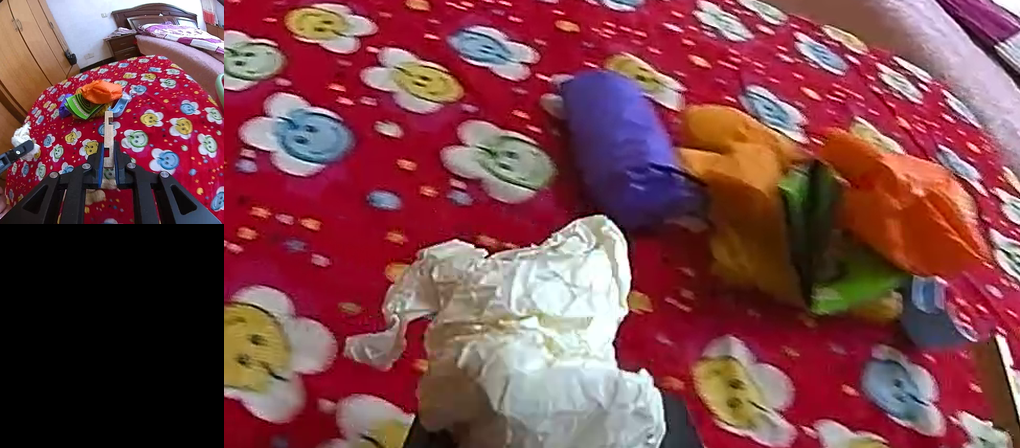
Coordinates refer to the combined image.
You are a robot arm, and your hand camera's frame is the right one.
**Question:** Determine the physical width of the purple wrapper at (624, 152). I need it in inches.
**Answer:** 1.5 inches

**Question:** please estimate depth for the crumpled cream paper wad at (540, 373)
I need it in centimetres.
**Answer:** 9.1 centimetres

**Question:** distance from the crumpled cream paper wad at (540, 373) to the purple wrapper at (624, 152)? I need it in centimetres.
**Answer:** 13.6 centimetres

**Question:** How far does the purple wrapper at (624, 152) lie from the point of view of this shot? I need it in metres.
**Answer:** 0.216 metres

